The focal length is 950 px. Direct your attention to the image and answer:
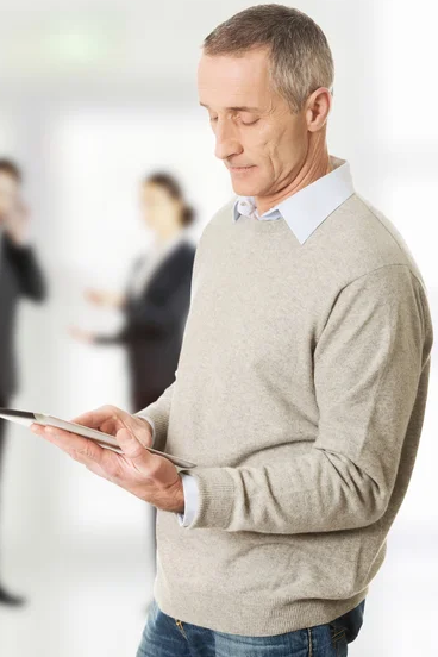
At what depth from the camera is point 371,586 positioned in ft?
11.1

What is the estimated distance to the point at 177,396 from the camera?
4.32ft

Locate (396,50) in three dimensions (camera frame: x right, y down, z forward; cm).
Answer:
(66, -103, 354)

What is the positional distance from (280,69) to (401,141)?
250cm

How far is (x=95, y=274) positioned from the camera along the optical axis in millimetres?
3689

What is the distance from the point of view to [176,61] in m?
3.58

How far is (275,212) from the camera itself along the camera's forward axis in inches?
50.0

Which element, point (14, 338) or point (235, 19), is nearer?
point (235, 19)

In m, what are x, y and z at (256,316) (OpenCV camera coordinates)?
(0.05, -0.02, 1.22)

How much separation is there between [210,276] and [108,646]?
216cm

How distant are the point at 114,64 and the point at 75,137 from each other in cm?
31

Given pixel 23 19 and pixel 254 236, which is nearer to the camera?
pixel 254 236

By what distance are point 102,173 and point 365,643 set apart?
1.94m

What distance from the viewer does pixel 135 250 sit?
3.65 meters

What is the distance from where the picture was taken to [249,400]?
121cm

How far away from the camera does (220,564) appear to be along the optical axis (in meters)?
1.24

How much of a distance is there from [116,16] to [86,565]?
6.77 feet

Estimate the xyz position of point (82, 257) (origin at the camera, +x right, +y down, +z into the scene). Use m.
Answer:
(-0.53, -0.27, 3.67)

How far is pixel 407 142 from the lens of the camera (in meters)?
3.59

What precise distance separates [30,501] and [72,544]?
0.76 ft

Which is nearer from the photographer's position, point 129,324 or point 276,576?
point 276,576
